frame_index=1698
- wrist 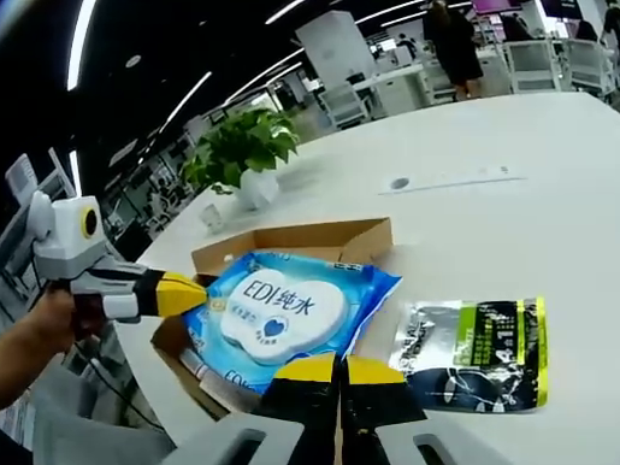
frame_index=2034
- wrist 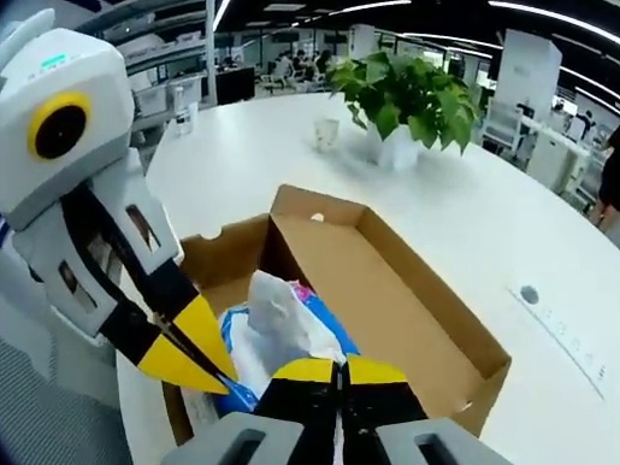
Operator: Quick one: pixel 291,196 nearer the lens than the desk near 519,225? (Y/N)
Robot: Y.
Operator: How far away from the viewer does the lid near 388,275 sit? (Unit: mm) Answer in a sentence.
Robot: It's about 310 millimeters away.
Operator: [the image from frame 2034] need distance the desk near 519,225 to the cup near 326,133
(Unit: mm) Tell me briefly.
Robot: Around 550 millimeters, point to point.
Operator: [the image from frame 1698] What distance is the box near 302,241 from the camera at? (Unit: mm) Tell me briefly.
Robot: Estimated at 444 millimeters.
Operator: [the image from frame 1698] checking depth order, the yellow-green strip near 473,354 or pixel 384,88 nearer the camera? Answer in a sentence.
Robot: The yellow-green strip near 473,354 is in front.
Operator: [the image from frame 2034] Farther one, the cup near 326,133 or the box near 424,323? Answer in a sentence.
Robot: I think the cup.
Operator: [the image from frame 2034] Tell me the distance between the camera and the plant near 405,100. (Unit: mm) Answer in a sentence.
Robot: It's 453 millimeters away.
